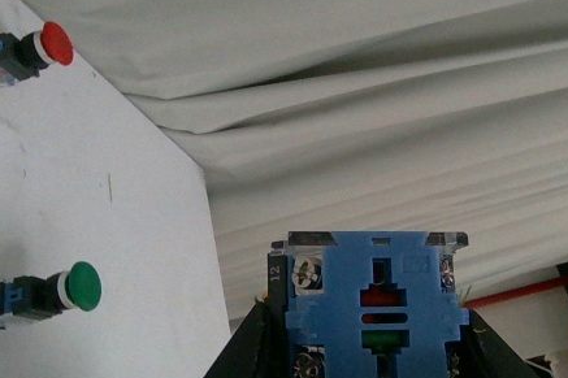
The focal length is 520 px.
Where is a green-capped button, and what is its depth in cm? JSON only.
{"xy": [83, 287], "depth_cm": 38.6}
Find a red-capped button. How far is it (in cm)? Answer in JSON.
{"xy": [57, 46], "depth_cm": 43.9}
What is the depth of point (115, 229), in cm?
59.3
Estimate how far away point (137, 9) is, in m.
0.546
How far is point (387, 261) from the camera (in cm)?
9.1
